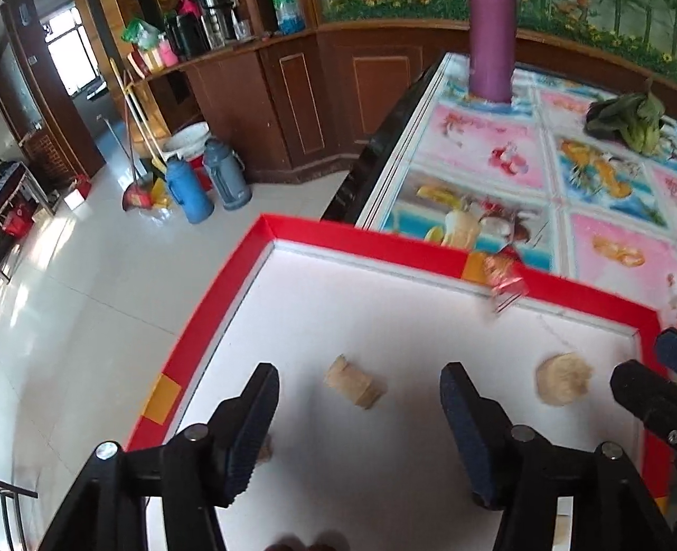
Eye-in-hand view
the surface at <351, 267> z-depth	199 millimeters
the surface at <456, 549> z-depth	98 millimeters
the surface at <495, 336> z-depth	161 millimeters
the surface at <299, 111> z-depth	1293 millimeters
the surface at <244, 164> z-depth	1541 millimeters
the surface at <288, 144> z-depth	1395 millimeters
